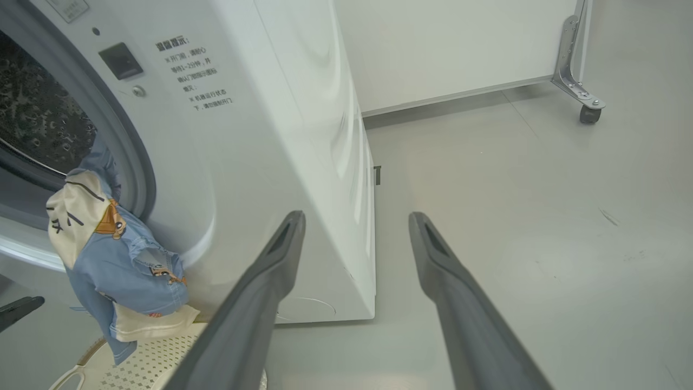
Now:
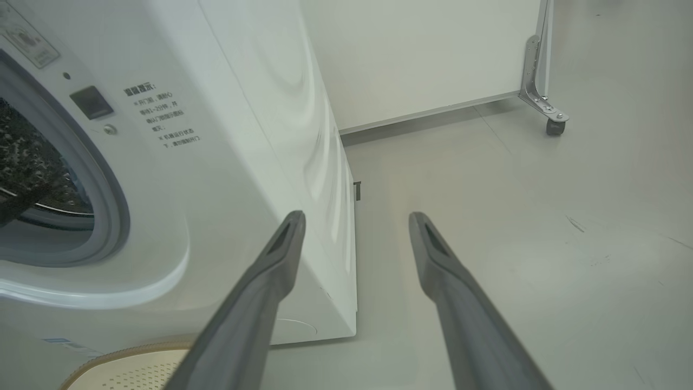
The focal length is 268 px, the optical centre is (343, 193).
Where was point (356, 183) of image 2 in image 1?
[376, 167]
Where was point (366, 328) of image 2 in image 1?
[385, 312]
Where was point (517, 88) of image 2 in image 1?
[551, 72]
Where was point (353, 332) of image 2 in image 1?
[371, 315]
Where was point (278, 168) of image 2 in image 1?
[308, 140]
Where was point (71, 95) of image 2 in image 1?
[100, 53]
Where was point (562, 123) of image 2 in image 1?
[597, 111]
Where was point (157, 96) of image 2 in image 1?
[190, 52]
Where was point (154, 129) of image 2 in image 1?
[185, 89]
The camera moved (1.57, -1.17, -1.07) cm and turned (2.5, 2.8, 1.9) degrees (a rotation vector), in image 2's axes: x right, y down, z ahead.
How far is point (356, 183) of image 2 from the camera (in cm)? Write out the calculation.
Same point in image 1: (376, 167)
Lens distortion: small
Corrected for the turn = (376, 167) rotated by (-2.5, -2.8, -1.9) degrees = (362, 178)
Disparity in x = 362 - 356 = 6 px, too small to triangulate
Estimated depth ≈ 72.4 cm
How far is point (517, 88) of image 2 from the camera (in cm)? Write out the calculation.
Same point in image 1: (551, 72)
Lens distortion: small
Corrected for the turn = (551, 72) rotated by (-2.5, -2.8, -1.9) degrees = (524, 84)
Disparity in x = 524 - 517 = 7 px, too small to triangulate
Estimated depth ≈ 73.7 cm
